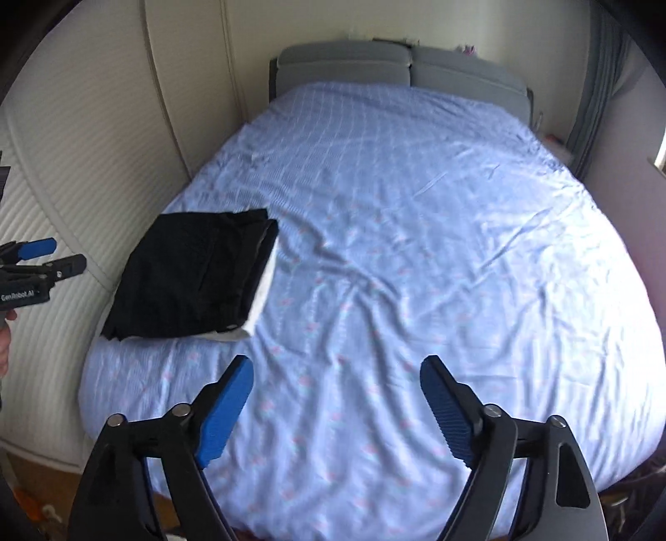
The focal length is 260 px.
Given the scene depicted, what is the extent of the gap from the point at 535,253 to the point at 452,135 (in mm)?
654

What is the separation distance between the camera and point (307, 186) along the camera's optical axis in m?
0.62

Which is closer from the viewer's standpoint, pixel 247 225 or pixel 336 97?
pixel 247 225

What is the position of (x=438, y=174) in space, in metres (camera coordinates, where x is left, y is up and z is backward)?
(-0.289, 0.312, -0.642)

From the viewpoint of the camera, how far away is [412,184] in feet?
2.00

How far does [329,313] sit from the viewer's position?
1.350ft

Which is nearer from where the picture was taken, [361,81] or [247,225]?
[247,225]

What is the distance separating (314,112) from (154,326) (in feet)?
3.77

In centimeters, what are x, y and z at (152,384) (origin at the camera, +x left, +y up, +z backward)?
(33.2, -17.9, -35.1)

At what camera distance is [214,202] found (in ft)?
2.02

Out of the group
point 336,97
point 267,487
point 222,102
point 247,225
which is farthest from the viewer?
point 222,102

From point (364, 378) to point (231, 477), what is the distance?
0.836 feet

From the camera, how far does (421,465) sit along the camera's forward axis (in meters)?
0.28

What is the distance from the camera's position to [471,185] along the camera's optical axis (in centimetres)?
61.7

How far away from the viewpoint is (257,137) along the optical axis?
89.7 cm

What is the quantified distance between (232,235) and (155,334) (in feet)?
0.71

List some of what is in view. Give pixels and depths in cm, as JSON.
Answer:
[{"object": "bed", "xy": [416, 258], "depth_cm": 47.0}, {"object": "black pants", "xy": [192, 277], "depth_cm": 37.0}]

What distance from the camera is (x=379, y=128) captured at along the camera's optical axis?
861 millimetres
